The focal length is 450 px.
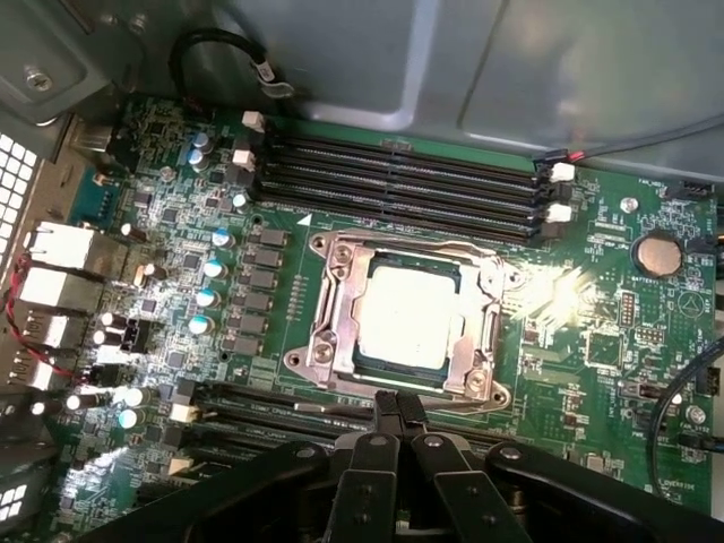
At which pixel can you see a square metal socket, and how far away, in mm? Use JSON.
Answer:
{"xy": [408, 322], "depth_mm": 198}

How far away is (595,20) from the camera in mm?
139

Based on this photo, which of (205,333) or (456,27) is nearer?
(456,27)

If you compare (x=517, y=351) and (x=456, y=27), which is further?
(x=517, y=351)

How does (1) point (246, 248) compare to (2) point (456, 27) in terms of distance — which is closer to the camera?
(2) point (456, 27)

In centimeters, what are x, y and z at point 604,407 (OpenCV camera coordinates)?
(10.9, 5.9, 19.8)

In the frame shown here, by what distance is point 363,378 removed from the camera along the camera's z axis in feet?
0.640

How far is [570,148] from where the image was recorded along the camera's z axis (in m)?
0.210

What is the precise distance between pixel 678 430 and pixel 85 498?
0.864 ft

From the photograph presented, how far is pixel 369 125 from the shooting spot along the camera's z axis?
0.738 feet

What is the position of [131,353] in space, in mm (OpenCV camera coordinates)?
(-105, 35, 203)

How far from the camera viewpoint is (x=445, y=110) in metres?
0.200

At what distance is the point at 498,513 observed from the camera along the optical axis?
0.243ft

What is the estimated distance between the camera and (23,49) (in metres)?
0.146

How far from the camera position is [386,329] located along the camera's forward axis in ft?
0.648

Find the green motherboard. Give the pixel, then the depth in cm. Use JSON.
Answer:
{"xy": [589, 375], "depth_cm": 20.1}

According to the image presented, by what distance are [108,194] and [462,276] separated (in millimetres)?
173

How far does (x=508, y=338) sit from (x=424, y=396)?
47 mm

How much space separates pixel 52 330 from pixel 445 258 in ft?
0.575
